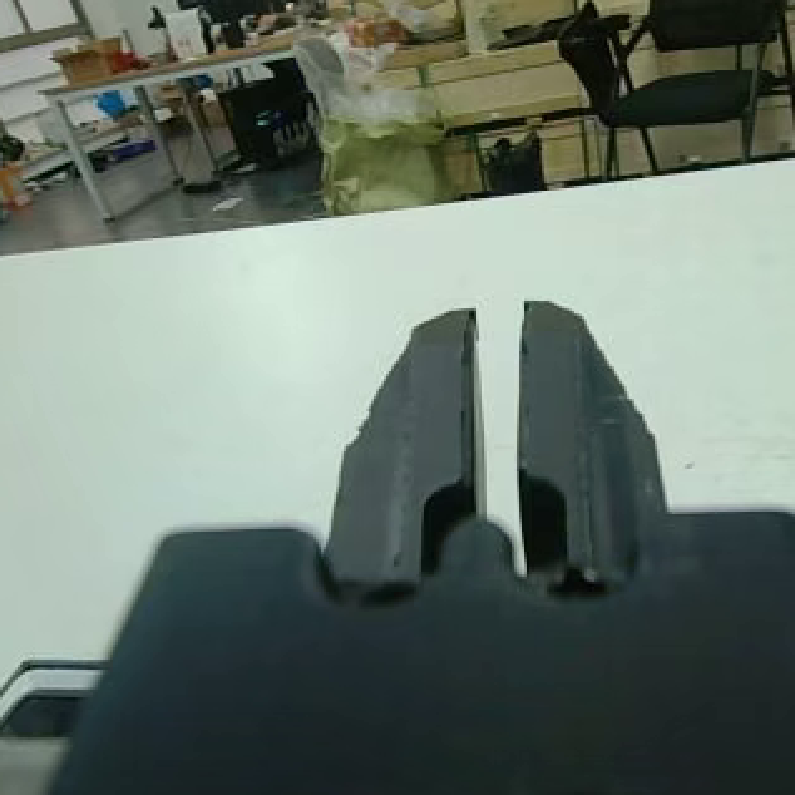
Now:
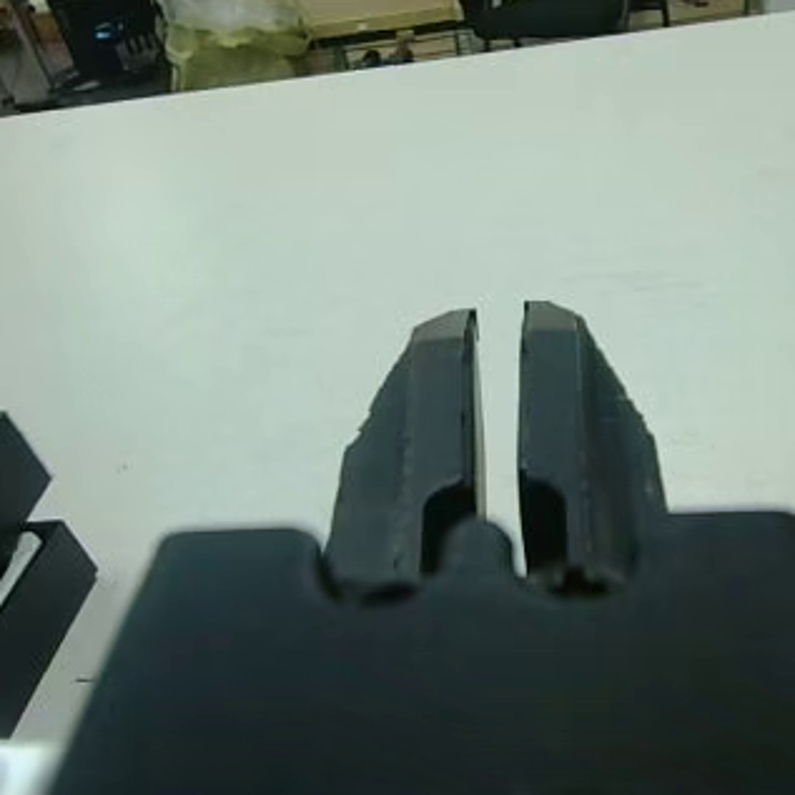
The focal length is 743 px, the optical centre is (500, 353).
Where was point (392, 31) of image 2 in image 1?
[522, 118]
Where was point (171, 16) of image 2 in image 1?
[325, 111]
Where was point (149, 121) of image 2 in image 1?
[321, 245]
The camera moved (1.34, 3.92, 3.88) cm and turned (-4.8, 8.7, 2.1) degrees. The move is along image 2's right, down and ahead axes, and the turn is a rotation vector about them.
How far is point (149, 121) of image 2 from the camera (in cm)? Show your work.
Match in image 1: (321, 245)
Lens distortion: small
With the camera's turn undone = (321, 245) rotated by (4.8, -8.7, -2.1) degrees = (187, 182)
Parallax in y = 182 − 121 = 61 px
Pixels from centre = 182 − 353 = -171 px
Depth = (focal length × move down − pixels from centre × move ahead) / parallax = (743 × 3.92 − (-171) × 3.88) / 61 = (2912.56 − (-663.48)) / 61 = 3576.04 / 61 = 58.6 cm
